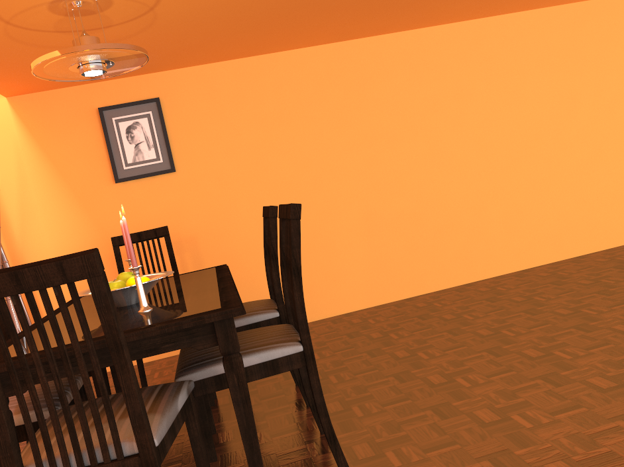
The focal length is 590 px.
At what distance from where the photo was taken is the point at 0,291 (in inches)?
42.3

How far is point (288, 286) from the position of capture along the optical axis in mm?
1910

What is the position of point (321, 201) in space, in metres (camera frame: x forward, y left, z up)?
(3.76, -0.06, 0.21)

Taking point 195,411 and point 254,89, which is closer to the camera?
point 195,411

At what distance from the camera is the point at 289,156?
3.72 meters

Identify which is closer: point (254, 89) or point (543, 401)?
point (543, 401)

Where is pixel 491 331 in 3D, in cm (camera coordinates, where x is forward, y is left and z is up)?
(277, -85, -46)

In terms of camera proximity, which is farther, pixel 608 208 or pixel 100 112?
pixel 608 208

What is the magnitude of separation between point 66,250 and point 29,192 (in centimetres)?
40

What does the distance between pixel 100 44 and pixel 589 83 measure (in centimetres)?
333

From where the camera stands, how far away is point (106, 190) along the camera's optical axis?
353cm

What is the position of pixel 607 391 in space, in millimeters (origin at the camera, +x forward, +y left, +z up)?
(1880, -948, -509)

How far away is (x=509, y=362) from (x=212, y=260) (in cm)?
196

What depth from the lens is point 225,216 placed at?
3.66 meters

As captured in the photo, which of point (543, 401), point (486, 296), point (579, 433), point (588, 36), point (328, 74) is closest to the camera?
point (579, 433)

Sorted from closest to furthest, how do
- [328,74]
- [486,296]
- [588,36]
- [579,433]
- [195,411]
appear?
[195,411] → [579,433] → [486,296] → [328,74] → [588,36]

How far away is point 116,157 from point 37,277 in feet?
8.48

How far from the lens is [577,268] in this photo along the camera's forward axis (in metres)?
3.73

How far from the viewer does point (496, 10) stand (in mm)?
3775

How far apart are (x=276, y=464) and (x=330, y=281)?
1997mm

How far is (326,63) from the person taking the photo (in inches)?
147

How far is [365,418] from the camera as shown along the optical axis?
2069mm

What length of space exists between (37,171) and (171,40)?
1196mm
